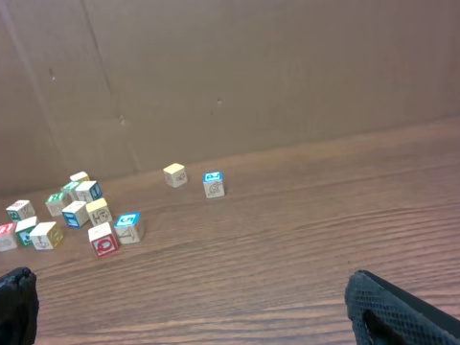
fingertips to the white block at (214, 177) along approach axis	36.2 cm
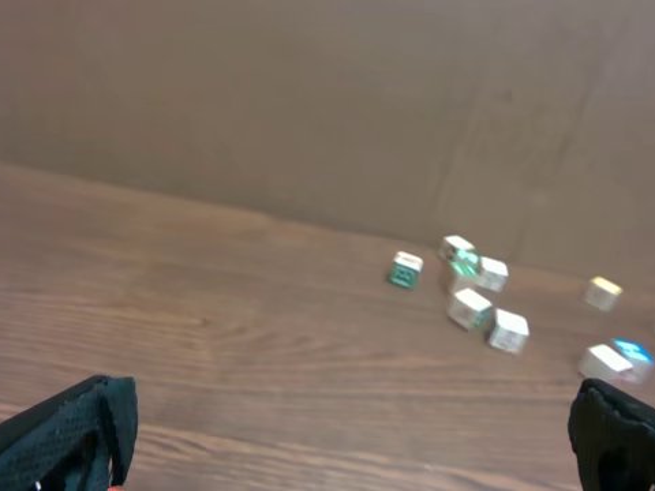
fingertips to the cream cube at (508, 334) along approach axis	29.8 cm
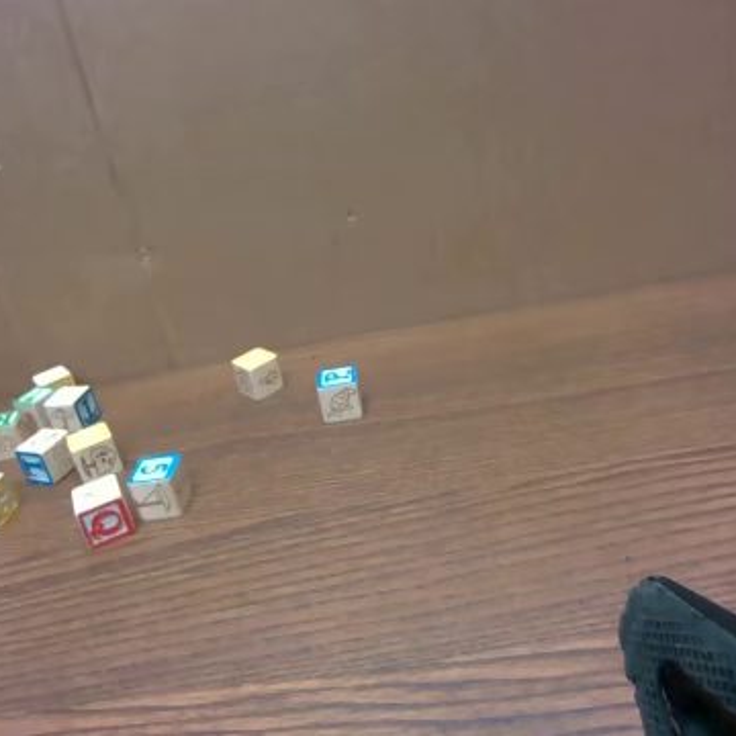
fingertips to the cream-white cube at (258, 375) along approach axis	41.6 cm
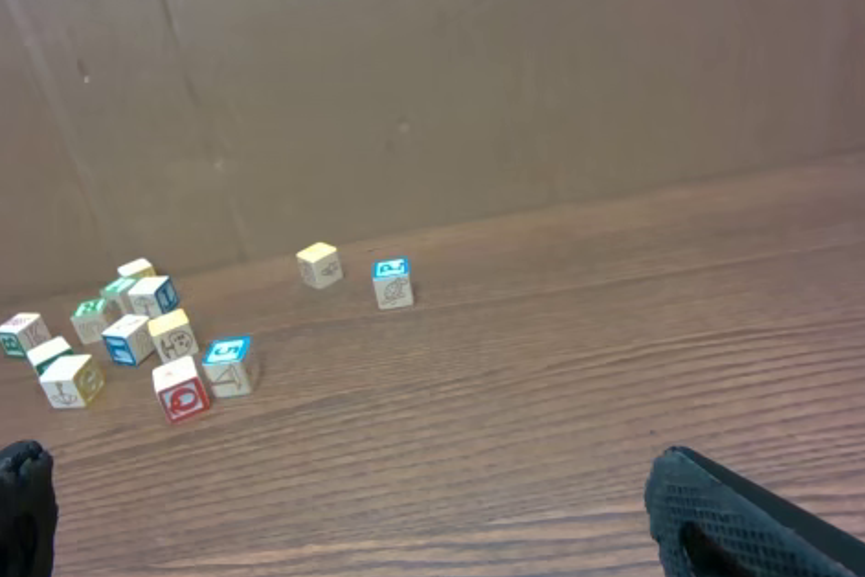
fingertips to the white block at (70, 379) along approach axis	29.7 cm
